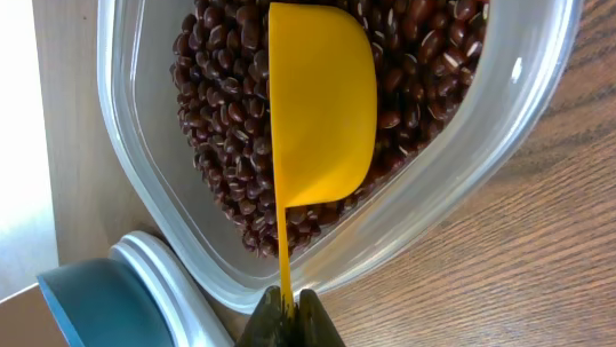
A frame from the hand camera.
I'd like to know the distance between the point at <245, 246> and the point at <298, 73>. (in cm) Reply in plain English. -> My estimate is 8.3 centimeters.
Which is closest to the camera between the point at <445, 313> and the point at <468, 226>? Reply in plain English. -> Looks like the point at <468, 226>.
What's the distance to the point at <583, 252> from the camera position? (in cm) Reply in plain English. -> Maybe 12.2 centimeters.
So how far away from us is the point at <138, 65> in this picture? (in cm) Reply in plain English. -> Around 14.3 centimeters.
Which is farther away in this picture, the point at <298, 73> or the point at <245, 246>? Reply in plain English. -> The point at <245, 246>, by depth.
